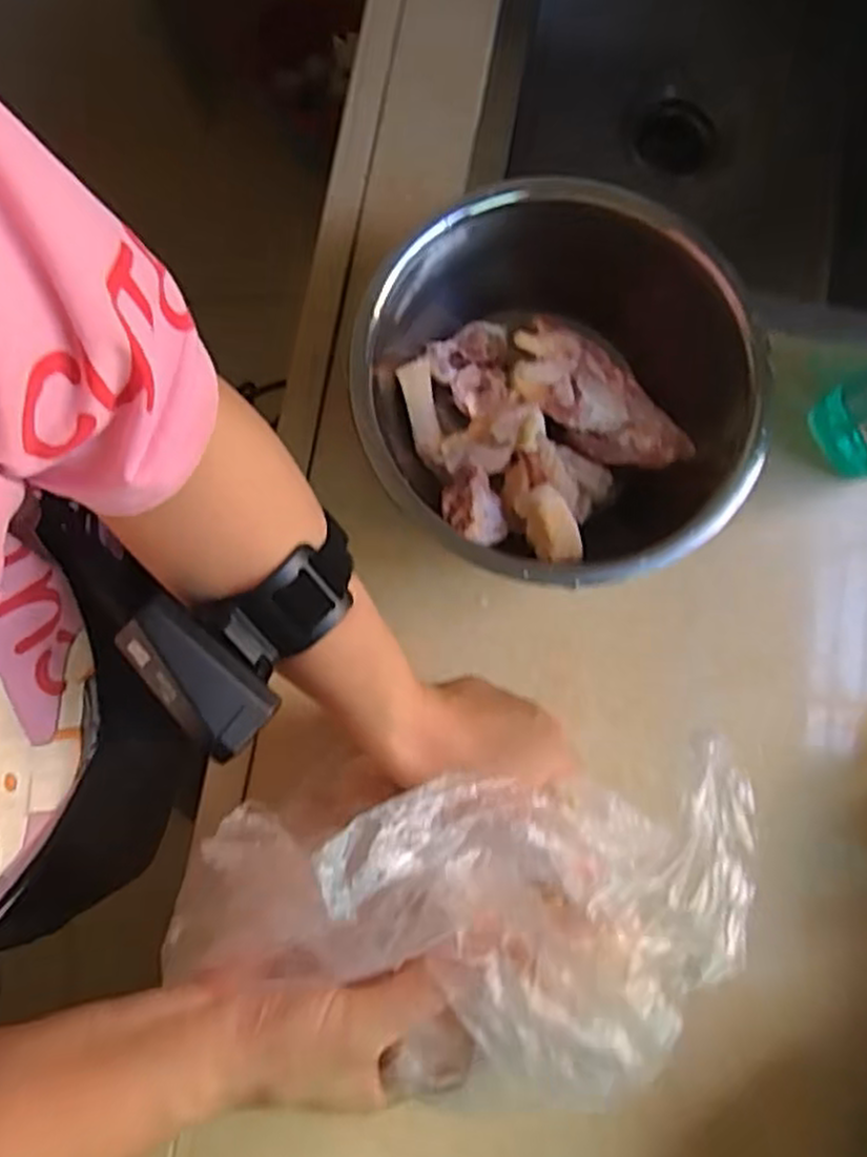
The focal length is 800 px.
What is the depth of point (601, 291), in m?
0.41
